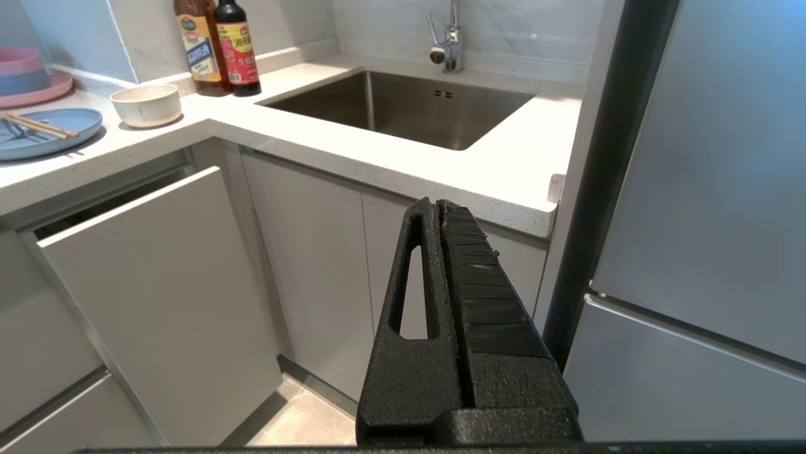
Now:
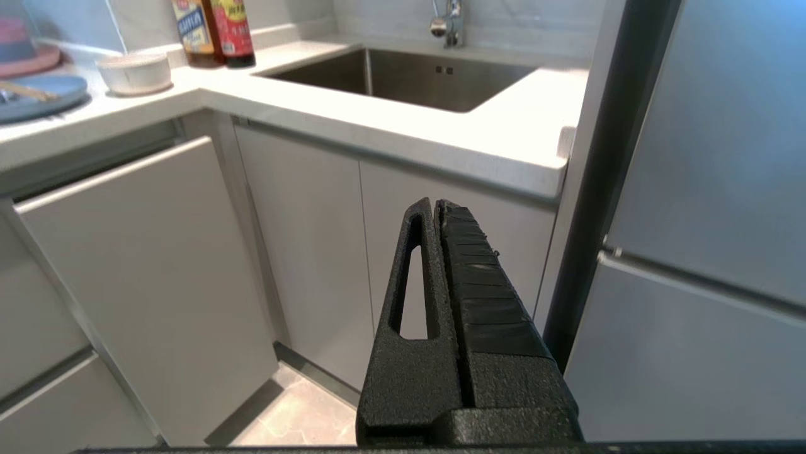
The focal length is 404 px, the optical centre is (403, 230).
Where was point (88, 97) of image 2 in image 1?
[102, 130]
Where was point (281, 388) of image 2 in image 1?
[284, 400]
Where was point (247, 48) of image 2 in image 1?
[253, 77]
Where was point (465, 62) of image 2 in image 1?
[463, 87]
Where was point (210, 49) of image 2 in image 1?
[217, 78]
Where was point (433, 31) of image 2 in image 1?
[432, 56]
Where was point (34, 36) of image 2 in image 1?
[47, 63]
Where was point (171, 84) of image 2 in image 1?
[181, 115]
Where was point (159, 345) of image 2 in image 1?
[170, 365]
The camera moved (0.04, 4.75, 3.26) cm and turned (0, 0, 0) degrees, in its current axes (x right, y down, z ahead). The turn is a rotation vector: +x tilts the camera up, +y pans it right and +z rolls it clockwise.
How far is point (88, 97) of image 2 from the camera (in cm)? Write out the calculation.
Same point in image 1: (102, 130)
Lens distortion: small
With the camera's turn undone = (102, 130) rotated by (0, 0, 0) degrees = (102, 130)
Shift in y = 130 − 97 = 33 px
Pixels from centre = 130 − 230 = -100 px
Depth = (focal length × move down − pixels from centre × move ahead) ÷ shift = (404 × 4.75 − (-100) × 3.26) ÷ 33 = (1919 − (-326)) ÷ 33 = 2245 ÷ 33 = 68.0 cm
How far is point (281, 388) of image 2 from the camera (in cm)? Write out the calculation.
Same point in image 1: (284, 400)
Lens distortion: small
With the camera's turn undone = (284, 400) rotated by (0, 0, 0) degrees = (284, 400)
Shift in y = 400 − 388 = 12 px
Pixels from centre = 400 − 230 = 170 px
Depth = (focal length × move down − pixels from centre × move ahead) ÷ shift = (404 × 4.75 − 170 × 3.26) ÷ 12 = (1919 − 554.2) ÷ 12 = 1364.8 ÷ 12 = 113.7 cm
